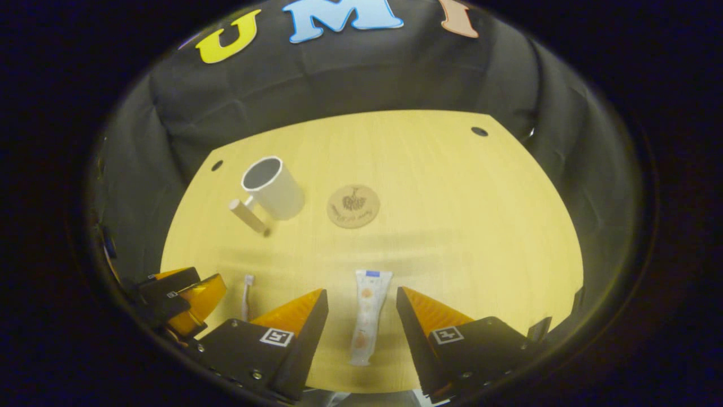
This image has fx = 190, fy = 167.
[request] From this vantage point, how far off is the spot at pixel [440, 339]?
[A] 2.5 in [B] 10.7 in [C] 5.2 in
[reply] [A] 2.5 in
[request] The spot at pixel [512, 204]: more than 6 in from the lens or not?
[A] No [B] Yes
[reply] [B] Yes
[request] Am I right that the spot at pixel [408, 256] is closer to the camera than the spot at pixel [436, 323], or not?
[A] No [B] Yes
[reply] [A] No
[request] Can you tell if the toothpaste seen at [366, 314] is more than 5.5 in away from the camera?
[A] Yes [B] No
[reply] [A] Yes
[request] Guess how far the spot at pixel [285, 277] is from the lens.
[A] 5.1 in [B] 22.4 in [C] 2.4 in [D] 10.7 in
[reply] [D] 10.7 in
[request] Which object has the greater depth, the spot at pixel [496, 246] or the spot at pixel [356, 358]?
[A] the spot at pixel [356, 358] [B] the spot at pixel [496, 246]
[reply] [B] the spot at pixel [496, 246]
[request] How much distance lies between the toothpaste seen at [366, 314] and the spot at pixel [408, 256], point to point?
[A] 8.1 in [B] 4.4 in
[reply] [B] 4.4 in
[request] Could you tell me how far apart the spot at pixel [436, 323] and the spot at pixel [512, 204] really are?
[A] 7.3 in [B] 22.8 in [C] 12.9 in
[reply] [C] 12.9 in
